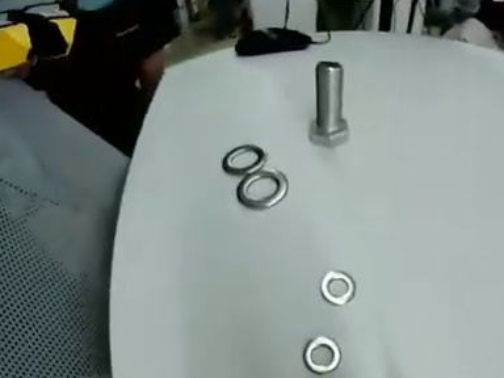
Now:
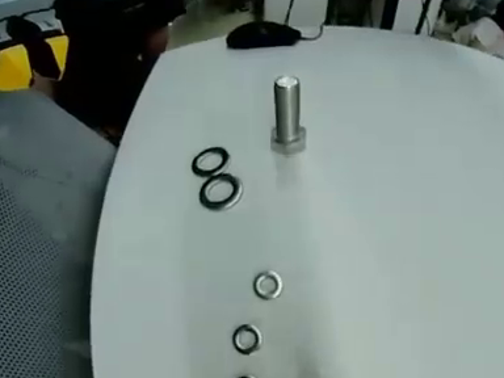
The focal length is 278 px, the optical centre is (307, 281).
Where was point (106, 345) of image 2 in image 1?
[133, 376]
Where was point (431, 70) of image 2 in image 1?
[443, 65]
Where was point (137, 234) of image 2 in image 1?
[163, 242]
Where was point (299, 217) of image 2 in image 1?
[356, 209]
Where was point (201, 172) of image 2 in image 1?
[233, 170]
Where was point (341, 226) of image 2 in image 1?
[403, 216]
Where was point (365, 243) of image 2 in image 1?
[431, 233]
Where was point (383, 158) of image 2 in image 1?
[427, 147]
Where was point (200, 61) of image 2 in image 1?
[210, 69]
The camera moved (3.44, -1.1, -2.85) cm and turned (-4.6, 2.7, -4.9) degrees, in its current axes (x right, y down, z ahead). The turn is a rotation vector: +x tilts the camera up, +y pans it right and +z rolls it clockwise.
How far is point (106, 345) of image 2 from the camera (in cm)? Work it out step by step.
Match in image 1: (133, 376)
Lens distortion: too large to triangulate
Estimated depth ≈ 16.9 cm
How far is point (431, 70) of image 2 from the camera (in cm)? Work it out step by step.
Match in image 1: (443, 65)
Lens distortion: too large to triangulate
Estimated depth ≈ 29.8 cm
